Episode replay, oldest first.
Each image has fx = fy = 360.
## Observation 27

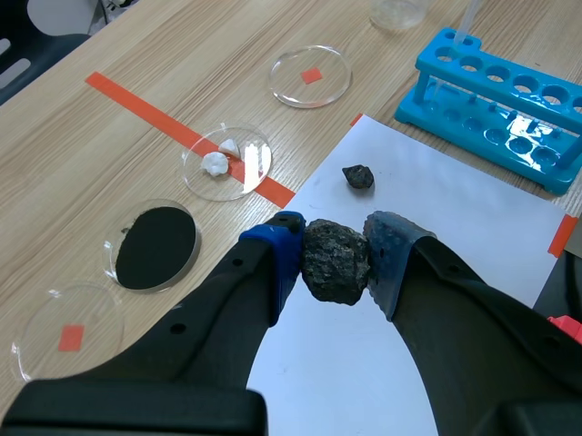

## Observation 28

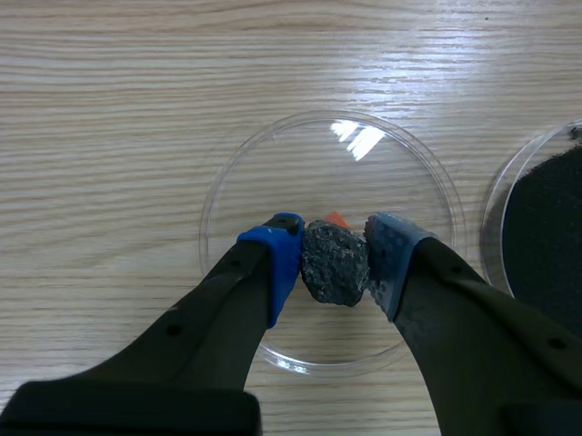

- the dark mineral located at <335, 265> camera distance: 12.9 cm
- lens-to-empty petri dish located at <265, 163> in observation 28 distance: 13.2 cm
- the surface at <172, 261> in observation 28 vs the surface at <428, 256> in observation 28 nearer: the surface at <428, 256> in observation 28
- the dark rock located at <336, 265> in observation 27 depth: 12.8 cm
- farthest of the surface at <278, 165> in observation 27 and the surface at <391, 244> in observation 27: the surface at <278, 165> in observation 27
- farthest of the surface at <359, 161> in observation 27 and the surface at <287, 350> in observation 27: the surface at <359, 161> in observation 27
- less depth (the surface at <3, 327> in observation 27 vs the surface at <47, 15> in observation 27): the surface at <3, 327> in observation 27
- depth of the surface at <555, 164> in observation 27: 30.5 cm
